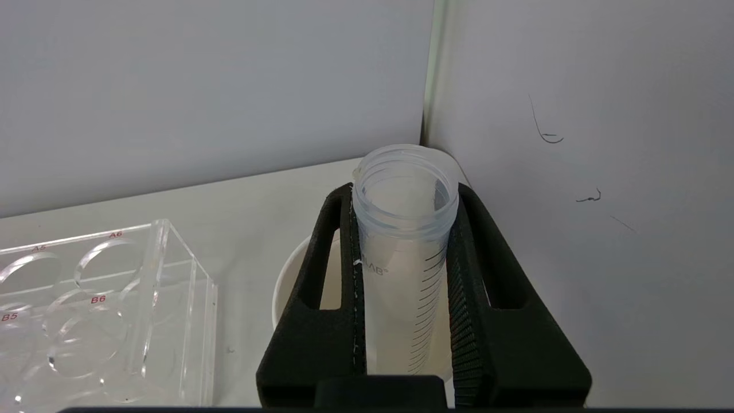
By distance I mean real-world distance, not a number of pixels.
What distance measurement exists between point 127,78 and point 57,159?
93 millimetres

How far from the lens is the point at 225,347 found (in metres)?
0.22

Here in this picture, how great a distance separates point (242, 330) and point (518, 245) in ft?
0.59

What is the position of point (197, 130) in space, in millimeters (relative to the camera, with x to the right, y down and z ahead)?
(-132, -62, 285)

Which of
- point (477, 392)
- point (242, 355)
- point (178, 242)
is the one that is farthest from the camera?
point (178, 242)

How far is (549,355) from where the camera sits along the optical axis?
0.228ft

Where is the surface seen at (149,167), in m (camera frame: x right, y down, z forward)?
(-0.178, -0.036, 0.299)

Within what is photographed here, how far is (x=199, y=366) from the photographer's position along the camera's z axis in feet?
0.68

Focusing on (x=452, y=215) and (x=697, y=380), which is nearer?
(x=452, y=215)

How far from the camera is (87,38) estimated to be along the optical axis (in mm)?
221

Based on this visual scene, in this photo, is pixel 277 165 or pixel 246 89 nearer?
pixel 246 89

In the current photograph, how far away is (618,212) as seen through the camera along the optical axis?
15.0cm

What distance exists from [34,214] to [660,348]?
40.8cm

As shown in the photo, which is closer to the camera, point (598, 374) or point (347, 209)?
point (347, 209)

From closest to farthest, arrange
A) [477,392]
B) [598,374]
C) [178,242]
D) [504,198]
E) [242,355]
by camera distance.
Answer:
1. [477,392]
2. [598,374]
3. [242,355]
4. [504,198]
5. [178,242]

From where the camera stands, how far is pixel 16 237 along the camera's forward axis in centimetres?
27.7

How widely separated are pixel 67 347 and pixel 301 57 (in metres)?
0.23

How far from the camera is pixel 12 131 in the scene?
9.94 inches

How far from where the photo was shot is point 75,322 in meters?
0.21

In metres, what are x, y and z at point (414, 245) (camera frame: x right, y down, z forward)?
(0.013, 0.010, 0.108)

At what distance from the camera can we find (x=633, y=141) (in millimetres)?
137

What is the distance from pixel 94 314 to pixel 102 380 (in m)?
0.04

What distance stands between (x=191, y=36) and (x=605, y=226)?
0.26 m
